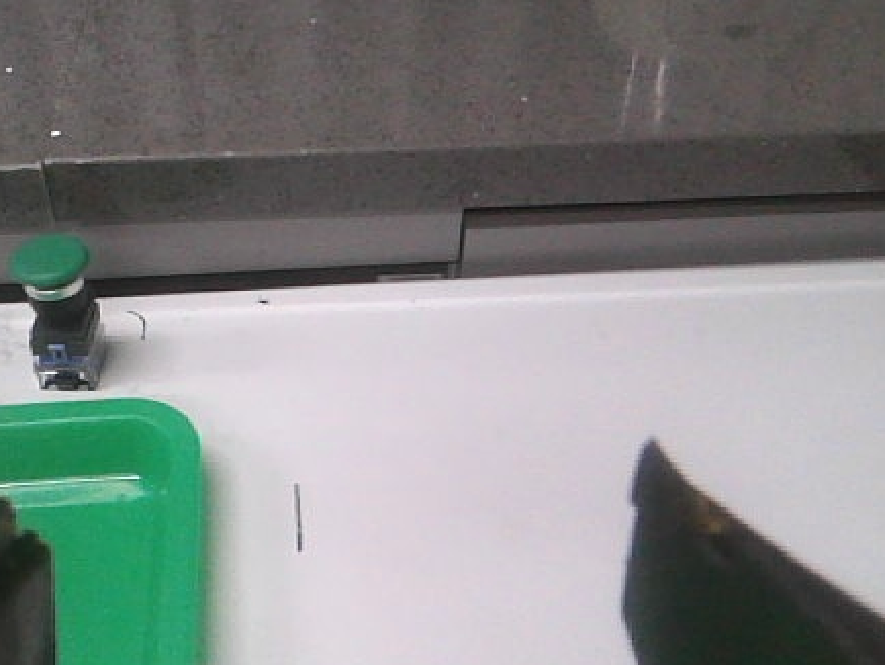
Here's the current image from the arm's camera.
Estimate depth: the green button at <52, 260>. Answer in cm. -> 49 centimeters
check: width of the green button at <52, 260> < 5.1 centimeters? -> yep
